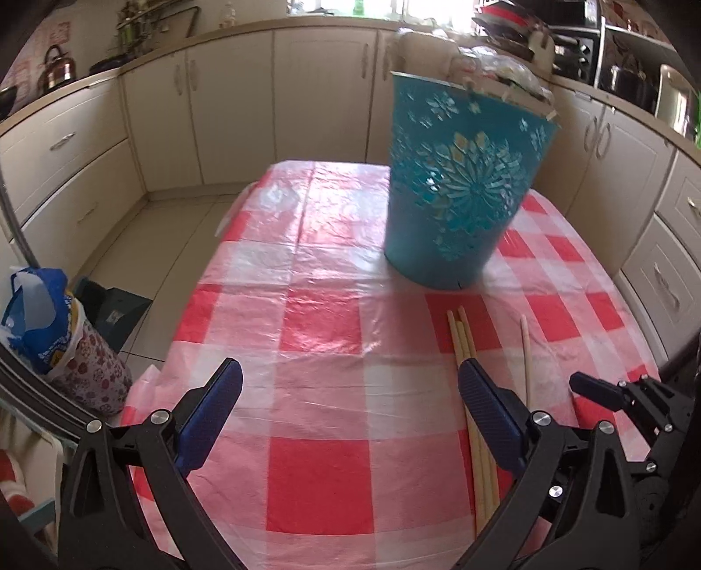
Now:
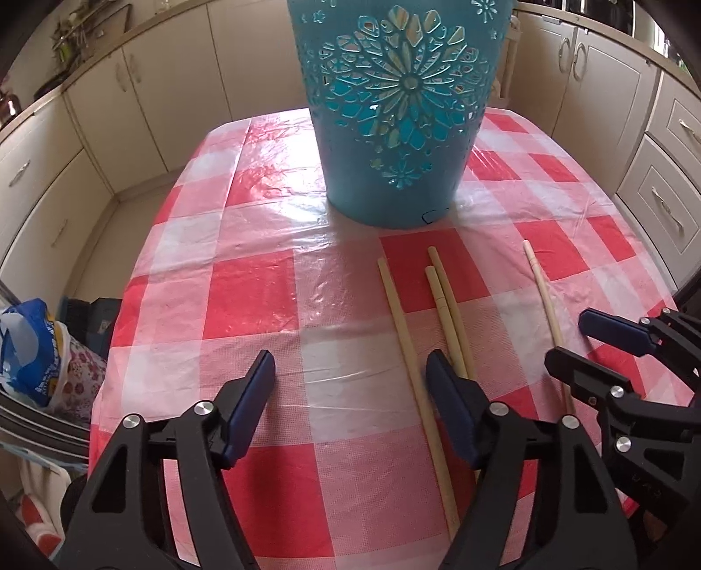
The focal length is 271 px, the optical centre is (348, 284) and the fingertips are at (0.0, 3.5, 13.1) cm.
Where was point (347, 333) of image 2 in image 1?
[399, 362]
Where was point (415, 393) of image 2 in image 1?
[447, 411]
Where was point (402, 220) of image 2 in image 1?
[443, 283]
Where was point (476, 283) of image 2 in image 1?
[492, 337]
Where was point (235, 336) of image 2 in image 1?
[309, 351]
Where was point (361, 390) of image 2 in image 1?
[407, 404]
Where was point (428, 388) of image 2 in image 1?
[460, 404]
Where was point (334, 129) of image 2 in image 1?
[411, 206]
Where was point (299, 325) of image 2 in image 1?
[363, 351]
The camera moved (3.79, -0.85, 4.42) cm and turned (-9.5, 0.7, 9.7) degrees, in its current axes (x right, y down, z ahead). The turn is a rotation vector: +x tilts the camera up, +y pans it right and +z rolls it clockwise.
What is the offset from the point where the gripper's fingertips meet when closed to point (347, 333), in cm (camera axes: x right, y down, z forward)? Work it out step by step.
Same point in image 1: (399, 362)
Lens distortion: small
Corrected for the turn = (399, 362) rotated by (9.5, -0.7, -9.7) degrees = (402, 306)
Disparity in x = 402 - 347 = 55 px
Pixels from centre = 402 - 348 = 54 px
Depth = (focal length * move right - pixels from centre * move ahead) / disparity = (271 * 3.79 - 54 * 4.42) / 55 = (1027.09 - 238.68) / 55 = 788.41 / 55 = 14.3 cm
Right of the camera = (x - centre x) * depth / focal length = (347 - 348) * 14.3 / 271 = -0.1 cm
Down from the camera = (y - centre y) * depth / focal length = (333 - 284) * 14.3 / 271 = 2.6 cm
From the fingertips = (right, down, depth) - fingertips = (-0.1, 2.6, 14.3) - (0.0, 3.5, 13.1) = (-0.1, -0.9, 1.2) cm
Between the fingers? no
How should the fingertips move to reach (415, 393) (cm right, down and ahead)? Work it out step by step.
Same point in image 1: (447, 411)
Lens distortion: too large to triangulate
Depth ≈ 11.5 cm
Right of the camera ≈ 3.1 cm
Down from the camera ≈ 5.0 cm
From the fingertips = (right, down, depth) - fingertips = (3.1, 5.0, 11.5) - (0.0, 3.5, 13.1) = (3.1, 1.5, -1.6) cm
Between the fingers? maybe
